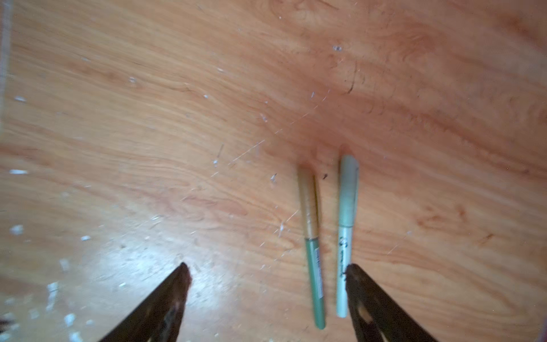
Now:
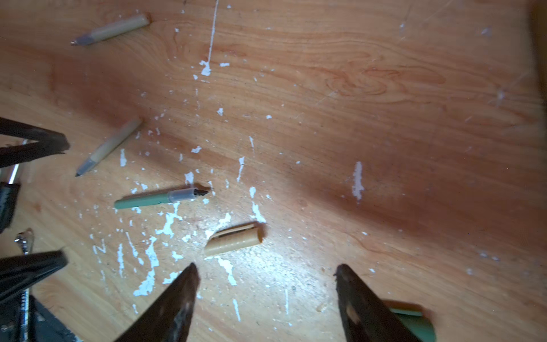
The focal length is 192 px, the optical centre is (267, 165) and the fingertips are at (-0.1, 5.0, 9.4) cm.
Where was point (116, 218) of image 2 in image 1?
out of view
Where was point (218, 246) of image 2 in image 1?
out of view
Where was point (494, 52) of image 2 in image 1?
[278, 195]
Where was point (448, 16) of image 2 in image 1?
[249, 160]
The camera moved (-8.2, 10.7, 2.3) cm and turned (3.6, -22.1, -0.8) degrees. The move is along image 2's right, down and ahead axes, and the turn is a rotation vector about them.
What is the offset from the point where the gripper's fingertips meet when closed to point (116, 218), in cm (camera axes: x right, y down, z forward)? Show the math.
Same point in image 1: out of view, so can't triangulate
Depth by eye ≈ 23.0 cm
Right of the camera ≈ -18.2 cm
Down from the camera ≈ 5.9 cm
From the fingertips = (right, down, depth) - fingertips = (-18.2, 5.9, 23.0) - (-0.1, 5.0, 9.4) = (-18.1, 0.9, 13.6) cm
Between the fingers? no
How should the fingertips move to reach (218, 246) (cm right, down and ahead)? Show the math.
Same point in image 1: out of view, so can't triangulate
Depth by eye ≈ 17.7 cm
Right of the camera ≈ -4.6 cm
Down from the camera ≈ 7.0 cm
From the fingertips = (right, down, depth) - fingertips = (-4.6, 7.0, 17.7) - (-0.1, 5.0, 9.4) = (-4.5, 2.0, 8.3) cm
Between the fingers? no
